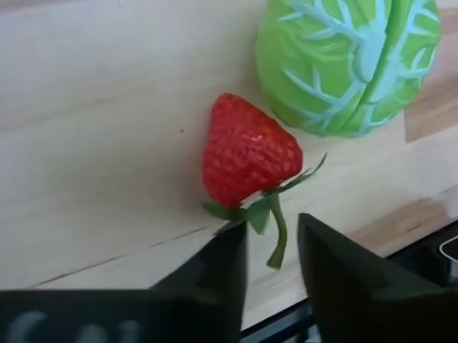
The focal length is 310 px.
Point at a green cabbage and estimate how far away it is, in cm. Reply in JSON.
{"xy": [349, 57], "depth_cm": 7.6}
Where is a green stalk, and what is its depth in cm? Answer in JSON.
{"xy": [281, 231], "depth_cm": 11.1}
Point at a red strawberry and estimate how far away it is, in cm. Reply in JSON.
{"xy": [249, 151], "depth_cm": 8.4}
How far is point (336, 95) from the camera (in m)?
0.079
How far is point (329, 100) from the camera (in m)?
0.080
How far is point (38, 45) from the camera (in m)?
0.081
